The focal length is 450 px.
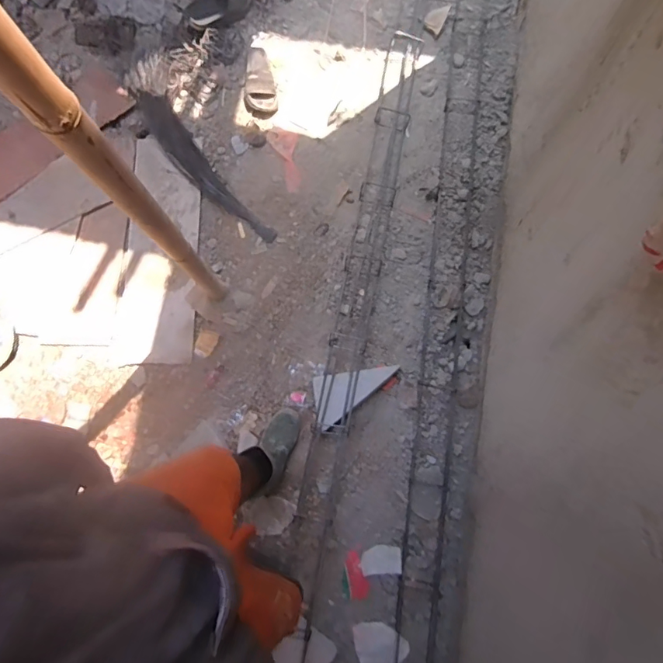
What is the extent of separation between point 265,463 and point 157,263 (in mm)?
812

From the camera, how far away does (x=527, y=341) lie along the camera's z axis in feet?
3.578

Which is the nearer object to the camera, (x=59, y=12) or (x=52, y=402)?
(x=52, y=402)

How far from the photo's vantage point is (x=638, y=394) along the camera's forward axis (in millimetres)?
654

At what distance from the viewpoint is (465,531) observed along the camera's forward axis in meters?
1.296

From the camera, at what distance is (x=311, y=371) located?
4.763ft

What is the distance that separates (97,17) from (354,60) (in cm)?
94.9

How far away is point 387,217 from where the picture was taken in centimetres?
153.3

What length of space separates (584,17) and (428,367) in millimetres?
989

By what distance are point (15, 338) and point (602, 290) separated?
1614 mm

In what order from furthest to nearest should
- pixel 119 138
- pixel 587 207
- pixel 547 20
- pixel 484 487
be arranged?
1. pixel 119 138
2. pixel 547 20
3. pixel 484 487
4. pixel 587 207

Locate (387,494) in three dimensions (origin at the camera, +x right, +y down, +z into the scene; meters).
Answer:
(0.171, 0.494, 1.355)

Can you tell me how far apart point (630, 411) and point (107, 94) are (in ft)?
6.167

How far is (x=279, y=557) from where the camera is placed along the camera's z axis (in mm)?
1288

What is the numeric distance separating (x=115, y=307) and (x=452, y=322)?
3.652 ft

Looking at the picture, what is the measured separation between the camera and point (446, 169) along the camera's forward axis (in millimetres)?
1564

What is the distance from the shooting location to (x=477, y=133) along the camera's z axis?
1567 millimetres

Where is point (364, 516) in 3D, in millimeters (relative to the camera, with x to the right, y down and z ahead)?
(99, 554, 1336)

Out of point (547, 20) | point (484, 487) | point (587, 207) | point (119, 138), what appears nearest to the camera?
point (587, 207)

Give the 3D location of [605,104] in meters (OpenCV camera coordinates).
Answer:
(0.541, -0.448, 0.880)

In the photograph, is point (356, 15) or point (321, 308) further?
point (356, 15)

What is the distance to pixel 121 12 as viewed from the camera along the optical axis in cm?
164.1

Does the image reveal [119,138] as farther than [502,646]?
Yes
